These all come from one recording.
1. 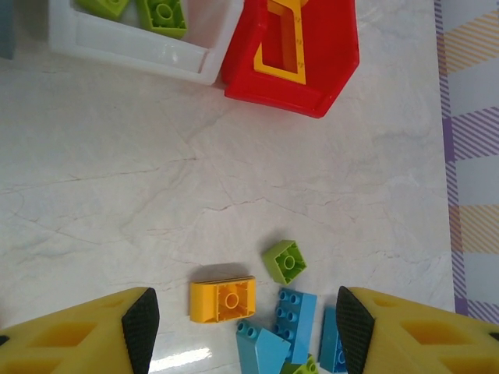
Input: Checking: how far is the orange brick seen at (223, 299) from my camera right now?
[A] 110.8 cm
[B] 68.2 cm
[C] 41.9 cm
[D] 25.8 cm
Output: [D] 25.8 cm
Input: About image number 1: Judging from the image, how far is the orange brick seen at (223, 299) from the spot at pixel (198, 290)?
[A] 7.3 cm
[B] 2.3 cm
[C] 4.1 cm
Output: [B] 2.3 cm
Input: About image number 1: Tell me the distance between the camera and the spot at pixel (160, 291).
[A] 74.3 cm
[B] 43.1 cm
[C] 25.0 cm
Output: [C] 25.0 cm
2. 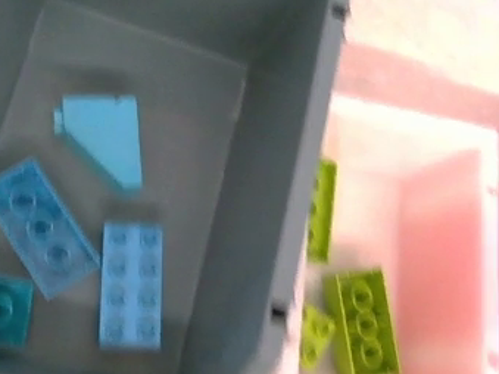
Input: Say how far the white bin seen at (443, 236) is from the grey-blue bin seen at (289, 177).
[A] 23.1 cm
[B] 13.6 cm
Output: [B] 13.6 cm
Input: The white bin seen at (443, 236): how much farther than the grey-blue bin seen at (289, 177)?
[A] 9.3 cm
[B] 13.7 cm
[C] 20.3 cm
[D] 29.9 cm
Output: [A] 9.3 cm
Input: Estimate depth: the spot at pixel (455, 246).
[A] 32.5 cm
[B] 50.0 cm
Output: [A] 32.5 cm
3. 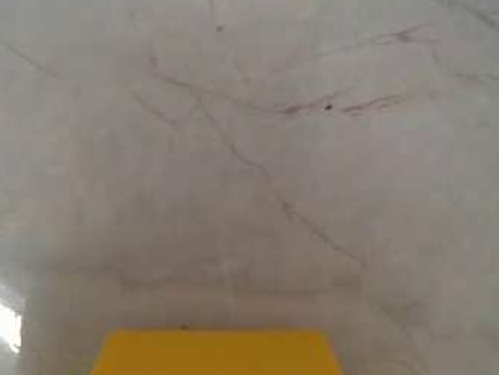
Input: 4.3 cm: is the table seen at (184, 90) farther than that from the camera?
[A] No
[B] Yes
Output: [B] Yes
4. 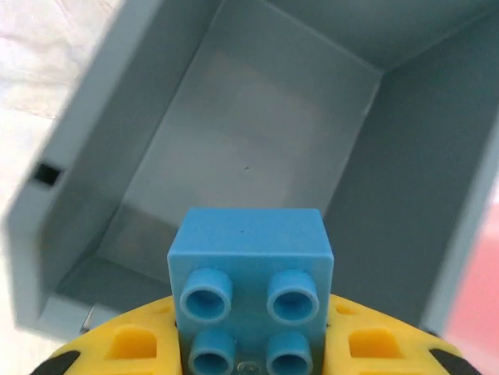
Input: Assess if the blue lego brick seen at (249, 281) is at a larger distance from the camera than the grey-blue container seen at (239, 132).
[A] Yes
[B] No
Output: [B] No
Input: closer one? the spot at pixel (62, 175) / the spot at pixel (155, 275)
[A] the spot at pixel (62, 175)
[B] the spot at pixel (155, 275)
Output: [A] the spot at pixel (62, 175)
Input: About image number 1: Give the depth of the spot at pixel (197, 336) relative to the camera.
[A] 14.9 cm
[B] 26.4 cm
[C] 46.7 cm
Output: [B] 26.4 cm
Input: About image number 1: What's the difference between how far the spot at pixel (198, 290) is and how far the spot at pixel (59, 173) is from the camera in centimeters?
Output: 3.6 cm.
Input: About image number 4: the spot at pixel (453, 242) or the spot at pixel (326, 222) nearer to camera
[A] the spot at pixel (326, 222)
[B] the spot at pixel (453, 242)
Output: [B] the spot at pixel (453, 242)
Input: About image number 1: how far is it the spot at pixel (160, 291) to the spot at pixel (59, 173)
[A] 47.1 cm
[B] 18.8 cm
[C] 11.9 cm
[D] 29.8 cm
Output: [C] 11.9 cm
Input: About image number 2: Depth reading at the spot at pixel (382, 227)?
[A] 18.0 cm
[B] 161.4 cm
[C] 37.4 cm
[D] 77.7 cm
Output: [C] 37.4 cm
